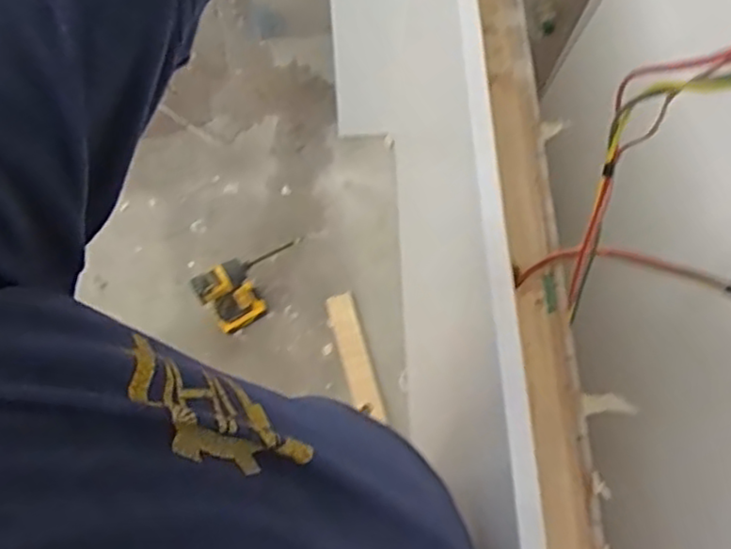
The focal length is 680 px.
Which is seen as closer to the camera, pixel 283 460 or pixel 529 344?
pixel 283 460

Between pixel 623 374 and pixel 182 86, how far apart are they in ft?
5.19

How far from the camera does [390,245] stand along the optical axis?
1647 mm

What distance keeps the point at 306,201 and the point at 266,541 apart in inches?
59.24

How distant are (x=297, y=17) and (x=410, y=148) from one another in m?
0.54

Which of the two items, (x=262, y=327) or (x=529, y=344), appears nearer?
(x=529, y=344)

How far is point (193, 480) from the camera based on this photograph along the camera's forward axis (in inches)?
9.11

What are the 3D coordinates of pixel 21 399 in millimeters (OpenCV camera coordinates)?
(-97, 35, 188)

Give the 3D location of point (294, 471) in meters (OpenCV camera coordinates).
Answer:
(-0.030, 0.083, 0.285)

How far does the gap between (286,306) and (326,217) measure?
247 mm

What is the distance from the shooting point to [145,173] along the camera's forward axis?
173.9cm

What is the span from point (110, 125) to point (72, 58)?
1.56 inches

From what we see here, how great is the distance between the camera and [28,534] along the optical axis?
0.18 meters

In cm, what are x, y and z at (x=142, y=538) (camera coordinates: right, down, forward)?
(-6.8, 8.0, 20.3)

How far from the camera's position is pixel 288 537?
0.26 meters

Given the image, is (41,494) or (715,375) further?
(715,375)

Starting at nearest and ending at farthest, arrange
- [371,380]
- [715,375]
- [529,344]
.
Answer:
[529,344] → [715,375] → [371,380]

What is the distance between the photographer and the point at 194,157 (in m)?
1.77

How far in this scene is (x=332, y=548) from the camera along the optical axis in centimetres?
28.6

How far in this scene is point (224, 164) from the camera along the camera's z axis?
176.1 cm

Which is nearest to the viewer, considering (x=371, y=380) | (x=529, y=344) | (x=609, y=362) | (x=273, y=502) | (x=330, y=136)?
(x=273, y=502)

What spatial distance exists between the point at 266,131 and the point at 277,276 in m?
0.41

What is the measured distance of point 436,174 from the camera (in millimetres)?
1673
